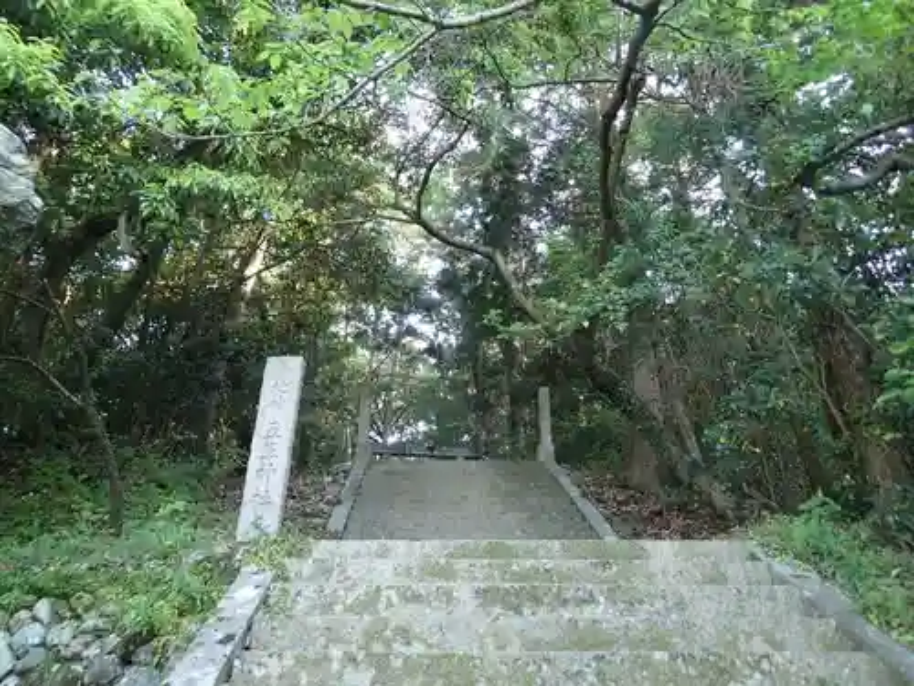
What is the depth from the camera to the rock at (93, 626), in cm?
445.3
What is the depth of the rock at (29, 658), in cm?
449.6
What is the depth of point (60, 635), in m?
4.531
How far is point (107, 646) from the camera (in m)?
4.305
